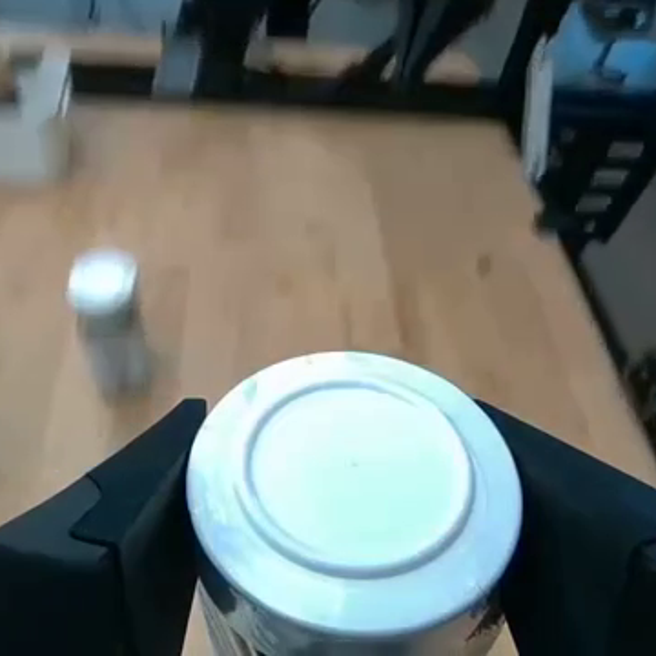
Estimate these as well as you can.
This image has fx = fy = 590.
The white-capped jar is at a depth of 7.4 centimeters.
